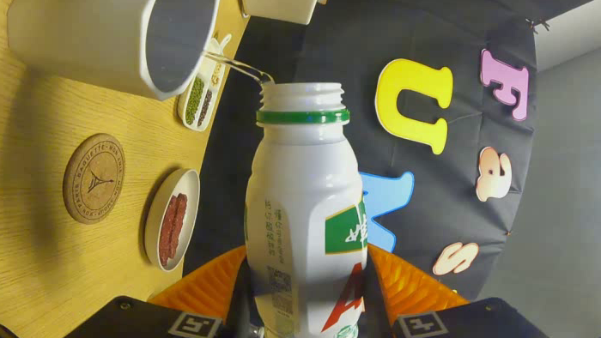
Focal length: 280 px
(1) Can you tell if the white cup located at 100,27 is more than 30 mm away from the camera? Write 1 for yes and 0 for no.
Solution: 1
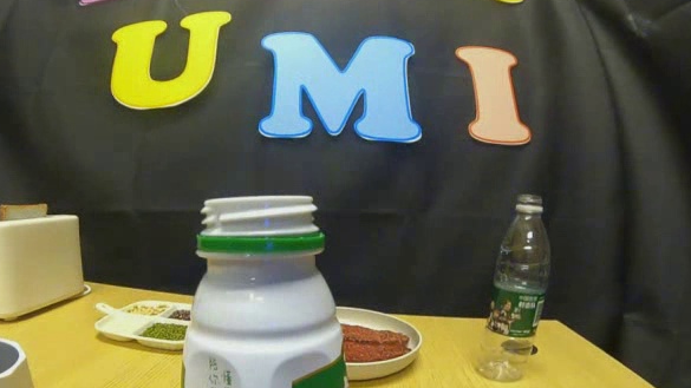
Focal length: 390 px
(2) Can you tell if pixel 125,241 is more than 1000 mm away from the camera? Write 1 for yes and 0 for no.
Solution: 0
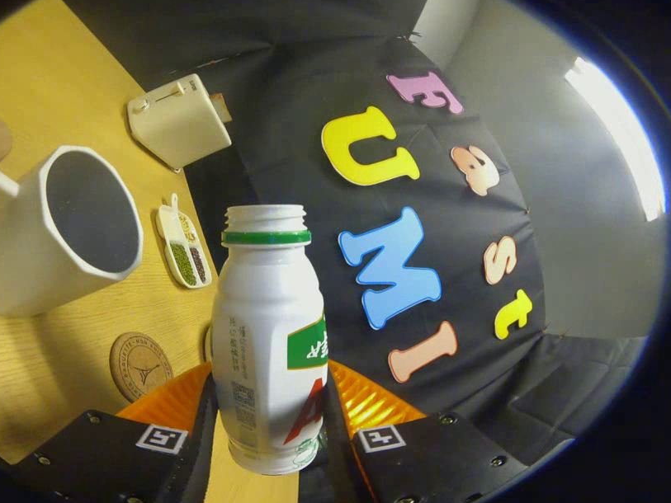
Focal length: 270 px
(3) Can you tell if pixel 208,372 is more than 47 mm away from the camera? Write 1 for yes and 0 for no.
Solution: 1
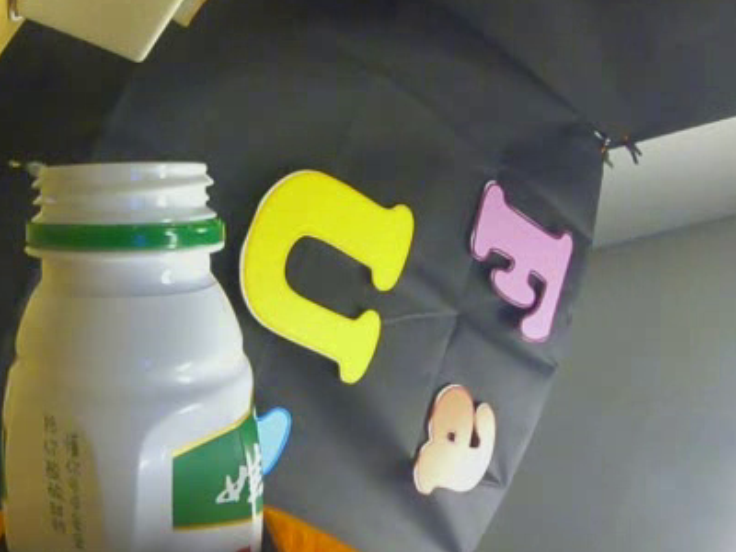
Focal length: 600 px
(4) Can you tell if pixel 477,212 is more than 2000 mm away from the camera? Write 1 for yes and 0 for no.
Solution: 0
